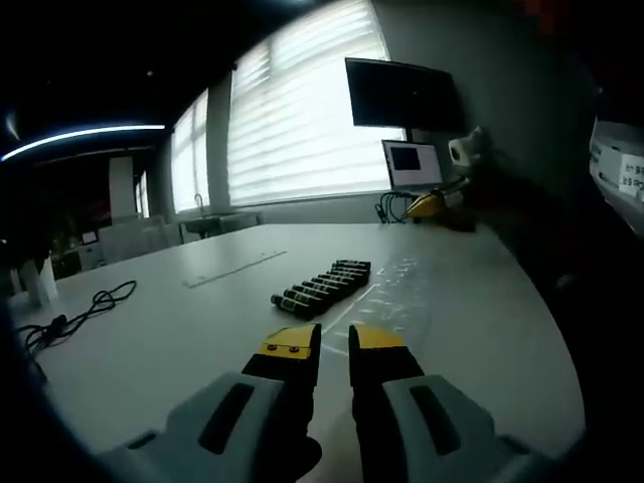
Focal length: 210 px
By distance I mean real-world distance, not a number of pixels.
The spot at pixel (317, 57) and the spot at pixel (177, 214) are 3.49 meters apart.
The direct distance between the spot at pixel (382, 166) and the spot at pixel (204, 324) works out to 1.43 meters.
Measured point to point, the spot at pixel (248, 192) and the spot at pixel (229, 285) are 1.87 meters apart.
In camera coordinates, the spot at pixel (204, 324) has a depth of 0.28 meters.
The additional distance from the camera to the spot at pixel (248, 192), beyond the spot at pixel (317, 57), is 0.69 meters.
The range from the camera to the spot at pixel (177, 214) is 3.23 meters.
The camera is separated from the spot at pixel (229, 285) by 0.47 meters.
